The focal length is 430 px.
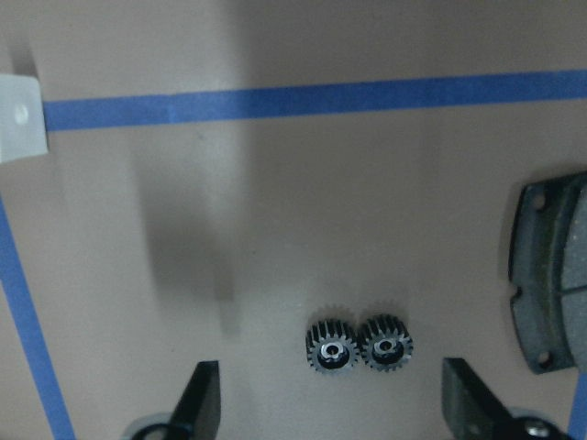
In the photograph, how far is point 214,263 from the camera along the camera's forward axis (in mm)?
170

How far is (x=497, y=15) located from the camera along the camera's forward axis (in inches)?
5.63

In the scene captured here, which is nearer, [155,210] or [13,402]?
[155,210]

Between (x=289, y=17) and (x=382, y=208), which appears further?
(x=382, y=208)

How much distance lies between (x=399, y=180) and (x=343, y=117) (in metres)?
0.032

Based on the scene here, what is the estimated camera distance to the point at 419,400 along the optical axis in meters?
0.198

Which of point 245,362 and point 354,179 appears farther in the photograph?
point 245,362

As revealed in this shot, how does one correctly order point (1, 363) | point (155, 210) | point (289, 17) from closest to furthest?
1. point (289, 17)
2. point (155, 210)
3. point (1, 363)

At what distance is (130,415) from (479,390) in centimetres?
15.2

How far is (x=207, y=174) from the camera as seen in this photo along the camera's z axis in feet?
0.516

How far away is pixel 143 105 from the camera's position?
148mm

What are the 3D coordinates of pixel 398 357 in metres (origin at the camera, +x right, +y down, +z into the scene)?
(0.043, 0.057, 0.178)

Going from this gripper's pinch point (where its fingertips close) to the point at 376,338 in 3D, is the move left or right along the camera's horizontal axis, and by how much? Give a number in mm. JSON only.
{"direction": "right", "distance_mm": 20}

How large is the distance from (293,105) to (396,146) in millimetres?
41

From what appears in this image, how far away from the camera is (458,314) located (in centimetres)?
18.3

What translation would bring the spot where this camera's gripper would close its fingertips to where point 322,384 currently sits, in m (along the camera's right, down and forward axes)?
(0.000, 0.016, 0.032)

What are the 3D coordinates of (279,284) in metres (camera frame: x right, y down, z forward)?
(-0.007, 0.026, 0.174)

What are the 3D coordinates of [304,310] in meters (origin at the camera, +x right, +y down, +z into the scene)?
(0.003, 0.037, 0.179)

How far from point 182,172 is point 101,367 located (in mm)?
96

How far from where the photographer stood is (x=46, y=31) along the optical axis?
139 mm

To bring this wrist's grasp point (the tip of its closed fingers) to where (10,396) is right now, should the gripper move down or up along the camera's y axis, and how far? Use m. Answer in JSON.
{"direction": "down", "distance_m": 0.020}

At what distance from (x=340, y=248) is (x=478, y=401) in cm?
7.3

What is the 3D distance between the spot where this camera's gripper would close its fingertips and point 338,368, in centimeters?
2.1

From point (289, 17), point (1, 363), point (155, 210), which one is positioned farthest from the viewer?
point (1, 363)

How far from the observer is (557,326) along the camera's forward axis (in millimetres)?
176

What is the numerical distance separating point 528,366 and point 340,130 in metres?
0.136

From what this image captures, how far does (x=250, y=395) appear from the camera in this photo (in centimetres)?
19.3
